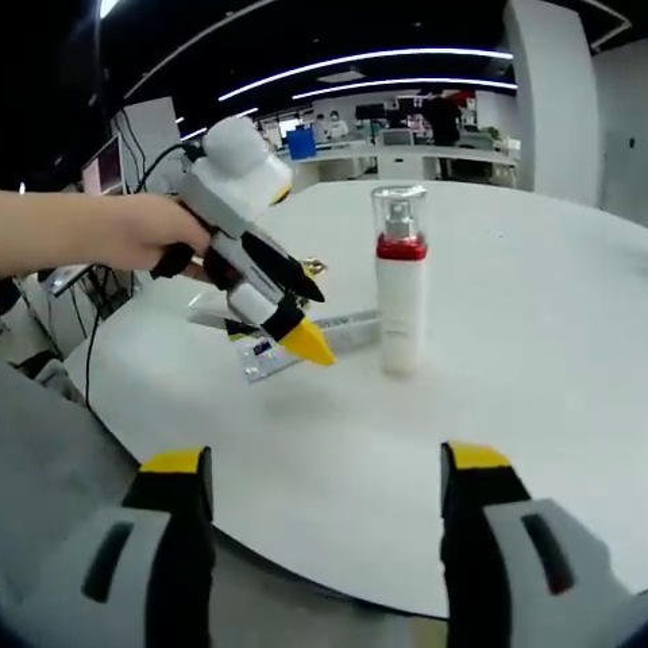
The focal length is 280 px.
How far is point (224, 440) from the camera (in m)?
0.231
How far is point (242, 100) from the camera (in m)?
4.005
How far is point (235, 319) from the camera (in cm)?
37.0
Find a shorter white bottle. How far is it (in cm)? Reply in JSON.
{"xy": [398, 205], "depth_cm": 17.9}
